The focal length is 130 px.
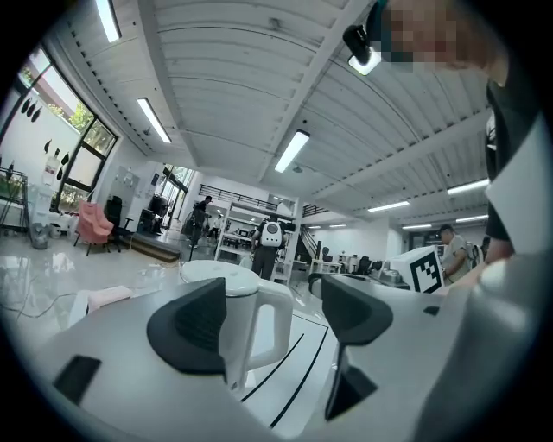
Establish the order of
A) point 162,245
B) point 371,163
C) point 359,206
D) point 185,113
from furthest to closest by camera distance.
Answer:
point 359,206 → point 162,245 → point 371,163 → point 185,113

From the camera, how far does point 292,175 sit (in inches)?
133.73

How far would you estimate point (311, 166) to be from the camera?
2781 mm

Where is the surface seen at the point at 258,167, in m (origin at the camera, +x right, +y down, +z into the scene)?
(-0.421, -1.298, 3.316)

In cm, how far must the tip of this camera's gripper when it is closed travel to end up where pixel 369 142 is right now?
252.5

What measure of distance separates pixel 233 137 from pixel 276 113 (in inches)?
42.26

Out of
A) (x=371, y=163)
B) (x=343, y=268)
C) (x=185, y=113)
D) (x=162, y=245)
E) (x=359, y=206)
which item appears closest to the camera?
(x=185, y=113)

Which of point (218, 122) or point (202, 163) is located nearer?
point (218, 122)

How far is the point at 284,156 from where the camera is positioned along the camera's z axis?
209.9 cm

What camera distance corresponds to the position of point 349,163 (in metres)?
2.347

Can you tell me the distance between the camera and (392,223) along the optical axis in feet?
13.345

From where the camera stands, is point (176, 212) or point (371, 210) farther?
point (176, 212)

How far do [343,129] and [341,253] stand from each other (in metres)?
4.886

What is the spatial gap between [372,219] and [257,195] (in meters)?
4.771

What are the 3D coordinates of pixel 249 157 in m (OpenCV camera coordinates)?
(-0.604, -1.413, 2.916)

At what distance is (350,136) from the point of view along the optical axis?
1.718 m

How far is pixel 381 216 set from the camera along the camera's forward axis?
4.275 meters

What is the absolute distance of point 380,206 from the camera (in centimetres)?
296.8

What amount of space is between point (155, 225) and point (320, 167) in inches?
226.30

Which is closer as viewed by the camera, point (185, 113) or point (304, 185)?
point (185, 113)

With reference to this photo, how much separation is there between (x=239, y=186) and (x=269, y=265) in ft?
12.469

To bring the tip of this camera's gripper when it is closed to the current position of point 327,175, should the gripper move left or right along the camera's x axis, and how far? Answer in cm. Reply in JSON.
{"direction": "right", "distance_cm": 128.1}

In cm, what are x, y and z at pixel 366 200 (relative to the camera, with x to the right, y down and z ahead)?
(295.3, -51.9, 366.9)

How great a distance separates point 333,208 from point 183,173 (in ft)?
20.125

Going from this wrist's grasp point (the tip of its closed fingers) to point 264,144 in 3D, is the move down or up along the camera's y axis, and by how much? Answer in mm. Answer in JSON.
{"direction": "up", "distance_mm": 1486}

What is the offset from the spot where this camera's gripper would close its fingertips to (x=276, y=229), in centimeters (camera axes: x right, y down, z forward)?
(2.4, 12.4, 175.3)

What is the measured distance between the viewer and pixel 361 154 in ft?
6.595
